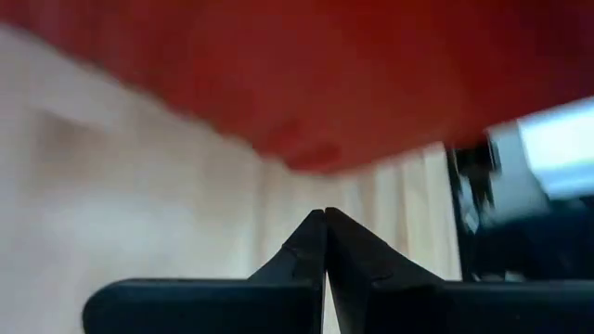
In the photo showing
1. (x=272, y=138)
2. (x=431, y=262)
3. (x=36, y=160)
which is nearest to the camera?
(x=36, y=160)

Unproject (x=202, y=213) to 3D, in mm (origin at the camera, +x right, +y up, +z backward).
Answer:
(-63, -29, -195)

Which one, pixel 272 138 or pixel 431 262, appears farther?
pixel 431 262

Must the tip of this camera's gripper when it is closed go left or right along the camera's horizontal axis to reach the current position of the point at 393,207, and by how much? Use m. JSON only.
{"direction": "right", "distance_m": 0.086}

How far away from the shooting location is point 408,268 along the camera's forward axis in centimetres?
6.2

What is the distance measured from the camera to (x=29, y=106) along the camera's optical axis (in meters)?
0.155

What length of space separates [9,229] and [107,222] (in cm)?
3.9

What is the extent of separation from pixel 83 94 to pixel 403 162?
0.299 m

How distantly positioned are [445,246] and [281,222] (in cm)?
22.1

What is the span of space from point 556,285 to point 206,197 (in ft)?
0.618

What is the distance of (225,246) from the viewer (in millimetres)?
198

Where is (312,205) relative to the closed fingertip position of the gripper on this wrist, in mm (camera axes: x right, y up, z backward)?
(1, -10, -139)

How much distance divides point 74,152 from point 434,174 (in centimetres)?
36.1

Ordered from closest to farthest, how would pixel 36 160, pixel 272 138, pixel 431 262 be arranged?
pixel 36 160, pixel 272 138, pixel 431 262

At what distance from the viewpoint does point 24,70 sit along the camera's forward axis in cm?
15.8

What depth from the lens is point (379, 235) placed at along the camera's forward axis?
0.285m

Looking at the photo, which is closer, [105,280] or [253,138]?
[105,280]

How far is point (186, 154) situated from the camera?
0.198m

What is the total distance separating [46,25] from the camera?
0.504 feet

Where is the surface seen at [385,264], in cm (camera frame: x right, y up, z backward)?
(1.8, -2.0, -6.3)

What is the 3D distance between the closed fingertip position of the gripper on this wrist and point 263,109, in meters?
0.095

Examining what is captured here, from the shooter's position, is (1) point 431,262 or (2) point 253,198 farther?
(1) point 431,262

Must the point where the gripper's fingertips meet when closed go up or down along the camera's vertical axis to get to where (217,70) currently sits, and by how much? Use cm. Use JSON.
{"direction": "up", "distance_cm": 7.1}

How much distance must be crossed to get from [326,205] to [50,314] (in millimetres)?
187

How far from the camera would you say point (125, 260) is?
16.3cm

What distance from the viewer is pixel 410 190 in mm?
336

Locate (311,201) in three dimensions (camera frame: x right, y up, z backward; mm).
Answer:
(10, -27, -250)
